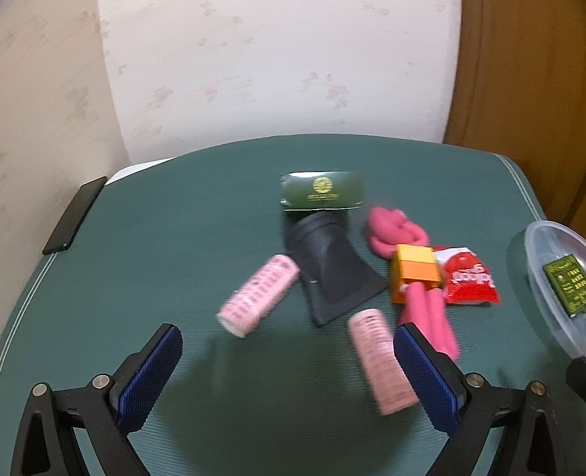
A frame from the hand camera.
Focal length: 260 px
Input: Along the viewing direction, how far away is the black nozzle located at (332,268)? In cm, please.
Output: 18.5 centimetres or so.
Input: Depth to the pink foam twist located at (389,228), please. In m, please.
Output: Close to 0.212 metres.
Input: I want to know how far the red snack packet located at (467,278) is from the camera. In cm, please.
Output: It's 17.2 centimetres away.
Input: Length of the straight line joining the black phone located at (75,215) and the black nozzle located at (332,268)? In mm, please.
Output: They're about 382 millimetres apart.
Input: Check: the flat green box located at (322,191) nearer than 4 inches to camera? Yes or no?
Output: no
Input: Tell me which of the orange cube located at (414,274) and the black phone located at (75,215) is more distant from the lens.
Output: It's the black phone.
